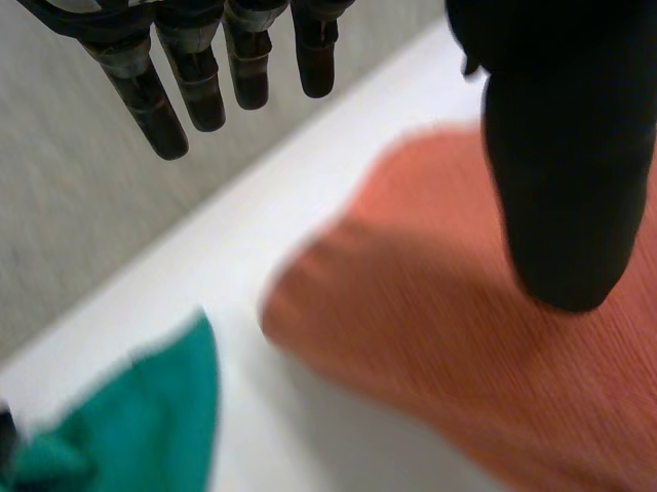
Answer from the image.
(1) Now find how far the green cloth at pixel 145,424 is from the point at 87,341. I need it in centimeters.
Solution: approx. 23.6 centimetres
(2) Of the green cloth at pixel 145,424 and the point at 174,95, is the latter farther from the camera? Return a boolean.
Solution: true
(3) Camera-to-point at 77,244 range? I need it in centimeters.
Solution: approx. 54.4 centimetres
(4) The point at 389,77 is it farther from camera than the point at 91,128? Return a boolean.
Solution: true
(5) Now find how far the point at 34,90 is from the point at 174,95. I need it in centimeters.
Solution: approx. 16.4 centimetres
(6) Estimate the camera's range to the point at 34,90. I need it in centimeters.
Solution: approx. 48.7 centimetres
